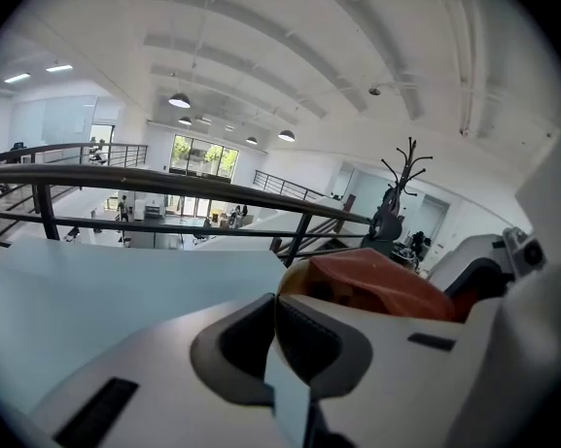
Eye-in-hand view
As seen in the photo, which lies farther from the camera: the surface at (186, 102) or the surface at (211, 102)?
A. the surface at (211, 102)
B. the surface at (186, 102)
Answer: A. the surface at (211, 102)
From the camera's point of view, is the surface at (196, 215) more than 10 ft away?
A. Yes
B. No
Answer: A. Yes
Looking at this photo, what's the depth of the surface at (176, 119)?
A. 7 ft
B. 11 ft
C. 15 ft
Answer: C. 15 ft
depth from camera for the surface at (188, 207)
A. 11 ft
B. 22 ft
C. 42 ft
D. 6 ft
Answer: B. 22 ft
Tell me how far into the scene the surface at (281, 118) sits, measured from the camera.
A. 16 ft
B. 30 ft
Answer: A. 16 ft
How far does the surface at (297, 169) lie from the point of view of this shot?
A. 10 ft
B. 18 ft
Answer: B. 18 ft
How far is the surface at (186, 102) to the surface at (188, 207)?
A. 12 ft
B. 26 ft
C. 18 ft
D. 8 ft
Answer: C. 18 ft
